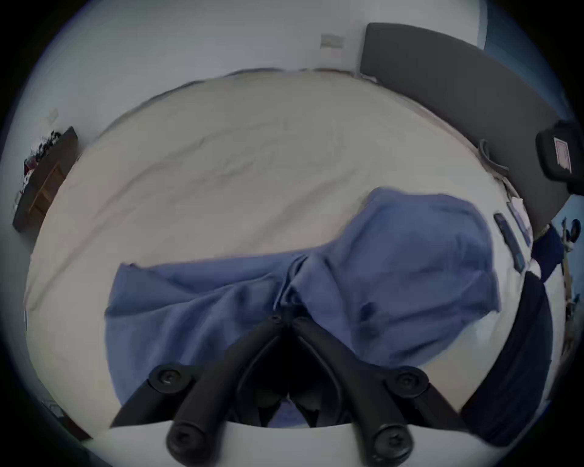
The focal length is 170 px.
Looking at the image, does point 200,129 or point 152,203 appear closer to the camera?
point 152,203

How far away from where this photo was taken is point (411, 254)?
0.138m

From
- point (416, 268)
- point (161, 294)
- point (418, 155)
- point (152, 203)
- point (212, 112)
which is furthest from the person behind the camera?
point (212, 112)

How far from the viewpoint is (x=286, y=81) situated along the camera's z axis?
534 mm

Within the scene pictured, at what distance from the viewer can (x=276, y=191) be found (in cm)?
18.2

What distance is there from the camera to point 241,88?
47.9 cm

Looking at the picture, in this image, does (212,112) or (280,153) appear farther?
(212,112)

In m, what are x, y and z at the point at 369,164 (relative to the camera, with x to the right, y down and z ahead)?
(0.108, -0.098, 0.215)

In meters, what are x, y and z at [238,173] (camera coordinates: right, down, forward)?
(-0.067, -0.075, 0.199)

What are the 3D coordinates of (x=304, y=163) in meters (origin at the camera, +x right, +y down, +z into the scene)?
(0.015, -0.090, 0.210)

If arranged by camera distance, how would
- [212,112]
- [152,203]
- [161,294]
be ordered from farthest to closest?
[212,112], [152,203], [161,294]

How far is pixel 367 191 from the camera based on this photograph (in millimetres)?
186

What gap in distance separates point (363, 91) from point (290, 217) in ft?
2.279

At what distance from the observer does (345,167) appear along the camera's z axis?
208mm

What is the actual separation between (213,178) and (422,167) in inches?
12.85

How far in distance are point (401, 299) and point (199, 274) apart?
6.83 inches

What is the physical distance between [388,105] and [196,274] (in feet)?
2.258

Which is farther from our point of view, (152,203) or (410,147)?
(410,147)

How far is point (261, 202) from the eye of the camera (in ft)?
0.571

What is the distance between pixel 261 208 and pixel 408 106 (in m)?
0.761

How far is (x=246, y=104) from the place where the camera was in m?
0.353

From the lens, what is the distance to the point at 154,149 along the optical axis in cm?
25.6

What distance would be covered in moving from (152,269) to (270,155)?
198 millimetres
